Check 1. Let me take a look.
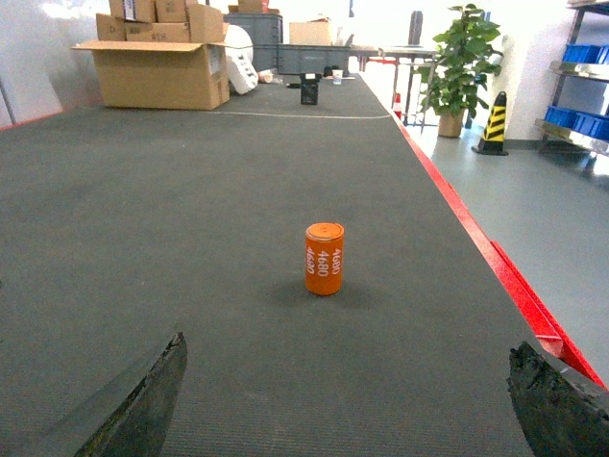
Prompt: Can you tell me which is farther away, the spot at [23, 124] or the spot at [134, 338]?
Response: The spot at [23, 124] is the farther one.

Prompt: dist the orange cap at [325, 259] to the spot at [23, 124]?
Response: It's about 134.0 cm.

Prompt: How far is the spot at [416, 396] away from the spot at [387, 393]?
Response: About 2.5 cm, straight-line.

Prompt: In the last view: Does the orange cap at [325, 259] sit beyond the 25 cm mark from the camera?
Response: Yes

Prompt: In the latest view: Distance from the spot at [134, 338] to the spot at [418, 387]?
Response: Estimated: 28.7 cm.

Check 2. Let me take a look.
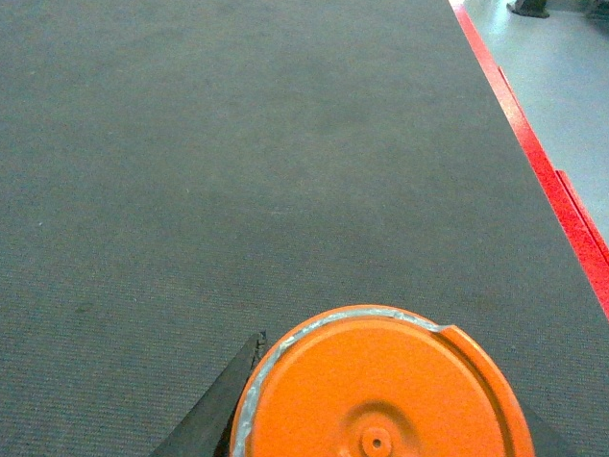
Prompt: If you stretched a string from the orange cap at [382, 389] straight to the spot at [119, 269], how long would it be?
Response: Around 27.1 cm.

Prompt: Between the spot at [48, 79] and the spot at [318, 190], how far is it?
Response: I get 37.7 cm.

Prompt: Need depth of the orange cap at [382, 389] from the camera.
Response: The camera is 6.2 cm from the orange cap at [382, 389].

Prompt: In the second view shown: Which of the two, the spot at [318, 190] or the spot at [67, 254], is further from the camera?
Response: Looks like the spot at [318, 190].

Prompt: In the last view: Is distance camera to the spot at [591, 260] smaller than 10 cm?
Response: No

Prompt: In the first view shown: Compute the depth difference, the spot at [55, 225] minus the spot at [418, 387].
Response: Close to 28.4 cm.

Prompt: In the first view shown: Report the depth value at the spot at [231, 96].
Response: That's 195.9 cm.

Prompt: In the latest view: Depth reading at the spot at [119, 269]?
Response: Maybe 28.8 cm.

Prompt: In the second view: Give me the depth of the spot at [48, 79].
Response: About 47.9 cm from the camera.

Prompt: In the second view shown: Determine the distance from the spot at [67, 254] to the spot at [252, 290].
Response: Looks like 14.5 cm.

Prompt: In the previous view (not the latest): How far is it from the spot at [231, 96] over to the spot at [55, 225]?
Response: Around 148.5 cm.

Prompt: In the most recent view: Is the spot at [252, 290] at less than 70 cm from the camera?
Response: Yes

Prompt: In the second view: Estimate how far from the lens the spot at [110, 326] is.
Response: I'd say 25.7 cm.

